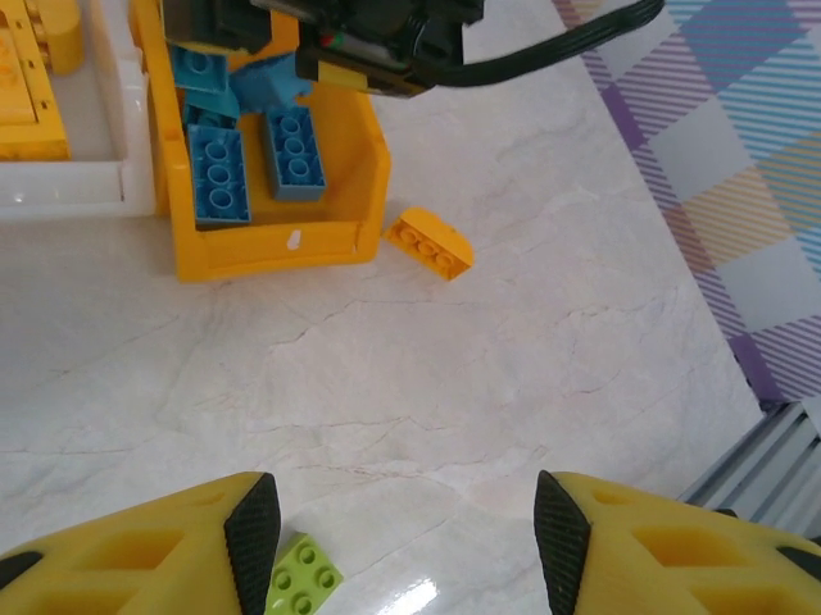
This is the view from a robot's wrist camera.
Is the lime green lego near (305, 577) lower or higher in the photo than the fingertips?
Lower
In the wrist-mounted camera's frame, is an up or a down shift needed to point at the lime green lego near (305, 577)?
Down
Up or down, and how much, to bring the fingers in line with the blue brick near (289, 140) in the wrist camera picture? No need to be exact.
1 inch up
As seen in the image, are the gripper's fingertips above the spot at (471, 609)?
Yes
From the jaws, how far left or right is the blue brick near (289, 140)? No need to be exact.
3 inches to the left
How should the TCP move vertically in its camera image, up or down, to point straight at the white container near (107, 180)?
Up
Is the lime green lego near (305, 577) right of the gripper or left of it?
Left
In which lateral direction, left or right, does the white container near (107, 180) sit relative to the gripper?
Left
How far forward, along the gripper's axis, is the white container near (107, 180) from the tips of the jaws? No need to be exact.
7 inches
